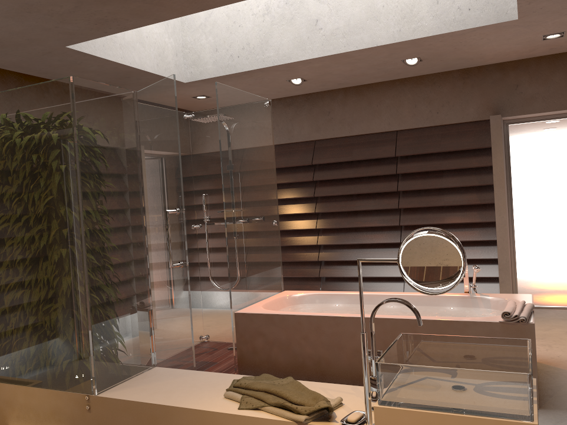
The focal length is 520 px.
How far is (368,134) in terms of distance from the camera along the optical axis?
596 centimetres

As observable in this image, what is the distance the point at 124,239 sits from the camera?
2.14 m

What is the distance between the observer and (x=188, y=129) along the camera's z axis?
5.00 m

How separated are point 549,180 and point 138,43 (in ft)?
13.9

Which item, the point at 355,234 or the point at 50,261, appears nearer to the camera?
the point at 50,261

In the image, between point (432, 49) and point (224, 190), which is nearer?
point (224, 190)

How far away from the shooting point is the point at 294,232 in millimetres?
6346

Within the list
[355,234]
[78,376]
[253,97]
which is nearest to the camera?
[78,376]

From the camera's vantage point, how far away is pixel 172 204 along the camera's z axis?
12.0 feet

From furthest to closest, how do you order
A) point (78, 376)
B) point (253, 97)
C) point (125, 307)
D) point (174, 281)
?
point (253, 97) → point (174, 281) → point (125, 307) → point (78, 376)

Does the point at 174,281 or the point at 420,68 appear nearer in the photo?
the point at 174,281

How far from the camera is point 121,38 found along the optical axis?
4.27m

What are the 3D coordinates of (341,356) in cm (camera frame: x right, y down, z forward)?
(39, 97, 352)

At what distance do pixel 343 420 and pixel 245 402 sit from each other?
0.36m

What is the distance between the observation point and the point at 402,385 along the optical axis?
147cm

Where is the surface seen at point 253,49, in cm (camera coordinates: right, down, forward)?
(-27, -147, 471)

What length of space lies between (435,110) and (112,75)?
327 cm

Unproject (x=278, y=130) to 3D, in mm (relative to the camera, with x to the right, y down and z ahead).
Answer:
(-61, -999, 6375)

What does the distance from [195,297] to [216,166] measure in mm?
1261

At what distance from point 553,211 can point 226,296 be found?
3.46 meters

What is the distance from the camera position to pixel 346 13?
4332 mm

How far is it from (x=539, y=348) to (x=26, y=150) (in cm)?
391

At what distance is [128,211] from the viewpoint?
2.17m
